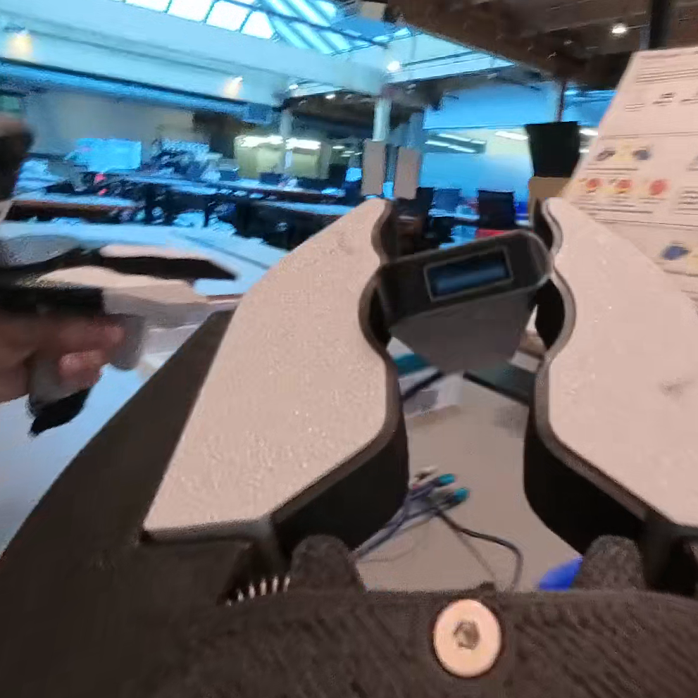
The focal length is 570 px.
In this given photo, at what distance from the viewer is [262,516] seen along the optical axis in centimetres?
7.1

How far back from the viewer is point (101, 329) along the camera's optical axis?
0.38 m

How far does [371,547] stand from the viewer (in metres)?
0.43

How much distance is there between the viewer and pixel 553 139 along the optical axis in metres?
2.02

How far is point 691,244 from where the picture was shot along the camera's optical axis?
1.643ft

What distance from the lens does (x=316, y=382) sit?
85 millimetres

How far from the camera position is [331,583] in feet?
0.21

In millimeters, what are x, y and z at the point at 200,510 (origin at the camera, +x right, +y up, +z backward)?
(-15, -17, -74)

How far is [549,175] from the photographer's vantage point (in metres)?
2.16

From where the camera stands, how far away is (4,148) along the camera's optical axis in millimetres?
370
